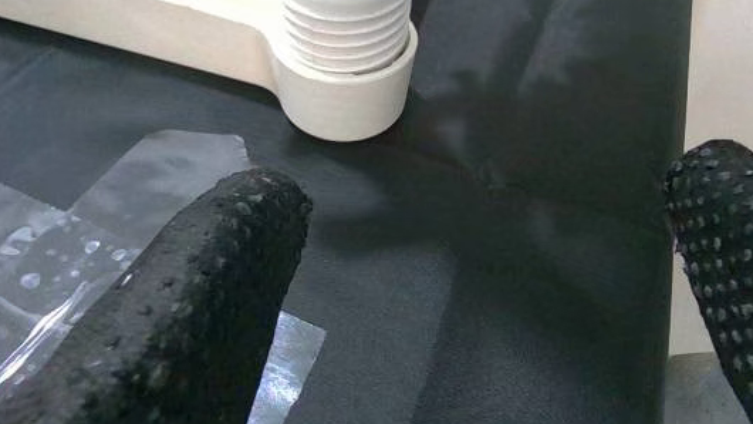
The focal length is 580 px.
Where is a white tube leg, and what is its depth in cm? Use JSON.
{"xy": [344, 46], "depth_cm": 20.9}
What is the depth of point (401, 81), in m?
0.232
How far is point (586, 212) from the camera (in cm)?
22.9
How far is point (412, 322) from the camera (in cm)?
19.0
